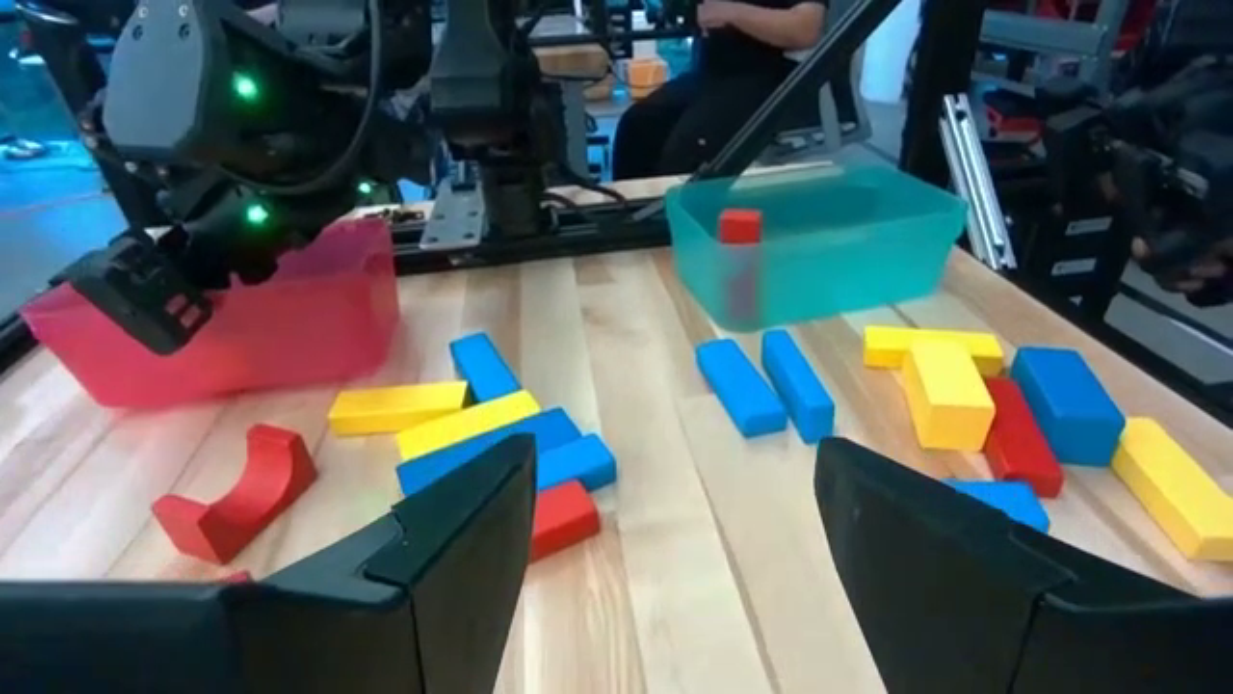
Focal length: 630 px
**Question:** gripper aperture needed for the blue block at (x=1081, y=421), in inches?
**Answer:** 1.4 inches

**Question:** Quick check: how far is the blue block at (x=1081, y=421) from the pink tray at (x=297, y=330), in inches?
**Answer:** 16.4 inches

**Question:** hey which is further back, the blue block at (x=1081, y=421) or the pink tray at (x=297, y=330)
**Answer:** the pink tray

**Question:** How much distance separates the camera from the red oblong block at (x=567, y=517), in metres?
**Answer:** 0.274 metres

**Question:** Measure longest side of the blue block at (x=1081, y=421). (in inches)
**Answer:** 2.7 inches

